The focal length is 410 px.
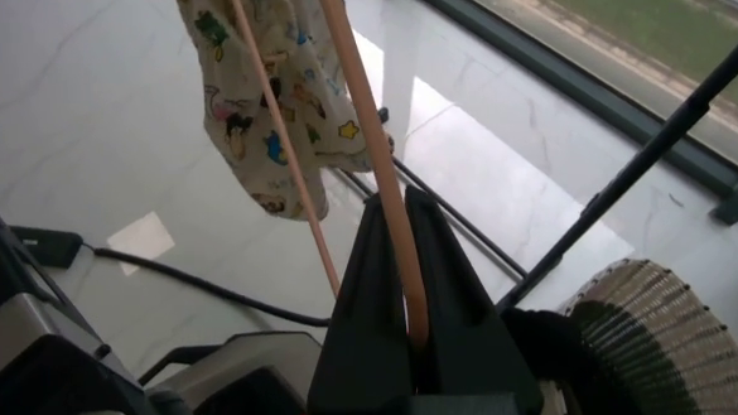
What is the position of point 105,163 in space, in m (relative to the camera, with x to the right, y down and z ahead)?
(-0.869, -0.146, 1.316)

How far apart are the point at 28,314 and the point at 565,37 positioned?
1.612 m

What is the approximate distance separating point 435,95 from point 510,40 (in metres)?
0.352

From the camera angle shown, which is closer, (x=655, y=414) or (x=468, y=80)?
(x=655, y=414)

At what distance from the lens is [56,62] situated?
154.5 centimetres

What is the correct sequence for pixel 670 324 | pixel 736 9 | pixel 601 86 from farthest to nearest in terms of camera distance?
pixel 601 86 > pixel 736 9 > pixel 670 324

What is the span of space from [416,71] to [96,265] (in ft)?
4.031

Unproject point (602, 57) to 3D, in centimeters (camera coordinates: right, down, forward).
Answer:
(77.6, -50.1, 136.2)

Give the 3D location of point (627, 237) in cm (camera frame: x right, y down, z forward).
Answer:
(75.5, 8.8, 119.6)

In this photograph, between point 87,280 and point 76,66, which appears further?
point 76,66

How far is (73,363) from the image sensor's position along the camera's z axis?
1.080 ft

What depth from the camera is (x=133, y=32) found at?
164.2 cm

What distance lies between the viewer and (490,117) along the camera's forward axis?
1.400 m

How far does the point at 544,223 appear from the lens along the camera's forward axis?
48.12 inches

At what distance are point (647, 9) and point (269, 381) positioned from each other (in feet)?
4.638

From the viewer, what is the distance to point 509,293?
1.121 meters

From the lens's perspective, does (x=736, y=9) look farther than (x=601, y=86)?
No

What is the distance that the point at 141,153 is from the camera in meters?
1.339

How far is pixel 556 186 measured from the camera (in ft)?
4.178

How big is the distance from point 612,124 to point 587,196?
0.303 meters

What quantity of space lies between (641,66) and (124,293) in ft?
5.553

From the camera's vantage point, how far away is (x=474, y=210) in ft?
4.125

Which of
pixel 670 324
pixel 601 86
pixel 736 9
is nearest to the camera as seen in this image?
pixel 670 324
